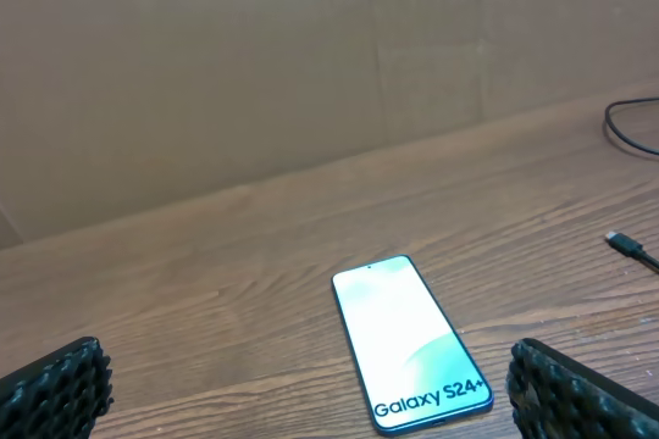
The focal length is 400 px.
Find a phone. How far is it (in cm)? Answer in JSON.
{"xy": [425, 384], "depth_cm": 25.4}
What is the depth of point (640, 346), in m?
0.249
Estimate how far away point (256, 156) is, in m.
0.625
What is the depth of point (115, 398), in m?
0.318
